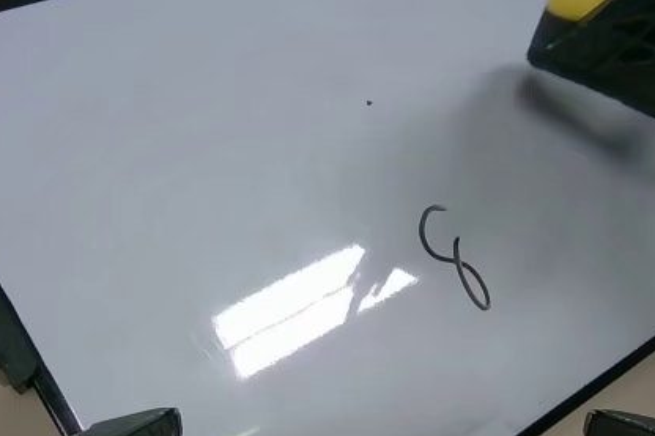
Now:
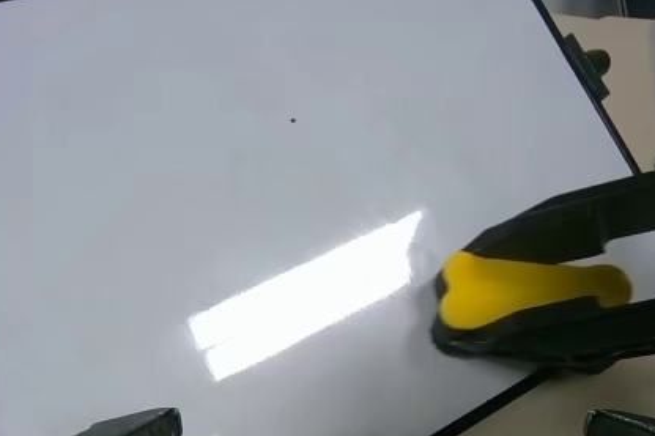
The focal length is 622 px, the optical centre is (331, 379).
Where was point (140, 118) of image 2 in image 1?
[215, 109]
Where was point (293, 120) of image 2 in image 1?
[366, 104]
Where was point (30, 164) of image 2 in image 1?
[110, 162]
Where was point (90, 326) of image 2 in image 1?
[182, 327]
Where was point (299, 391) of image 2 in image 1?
[394, 385]
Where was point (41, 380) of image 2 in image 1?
[139, 385]
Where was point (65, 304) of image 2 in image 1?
[156, 306]
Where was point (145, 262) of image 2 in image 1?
[232, 258]
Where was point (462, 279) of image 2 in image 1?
moved
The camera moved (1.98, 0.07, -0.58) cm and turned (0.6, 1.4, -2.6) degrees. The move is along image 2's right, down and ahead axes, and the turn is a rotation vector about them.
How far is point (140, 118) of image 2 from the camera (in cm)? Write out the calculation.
Same point in image 1: (215, 109)
Lens distortion: small
Without the rotation = (215, 109) rotated by (-0.6, -1.4, 2.6) degrees = (212, 110)
Disparity in x = 212 - 140 = 72 px
Pixels from centre = 212 - 331 = -119 px
Depth = (focal length * move right - pixels from centre * move ahead) / disparity = (622 * 1.98 - (-119) * (-0.58)) / 72 = (1231.56 - 69.02) / 72 = 1162.54 / 72 = 16.1 cm
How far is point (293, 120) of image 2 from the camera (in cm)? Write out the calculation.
Same point in image 1: (366, 104)
Lens distortion: small
Without the rotation = (366, 104) rotated by (-0.6, -1.4, 2.6) degrees = (363, 114)
Disparity in x = 363 - 293 = 70 px
Pixels from centre = 363 - 331 = 32 px
Depth = (focal length * move right - pixels from centre * move ahead) / disparity = (622 * 1.98 - 32 * (-0.58)) / 70 = (1231.56 - (-18.56)) / 70 = 1250.12 / 70 = 17.9 cm
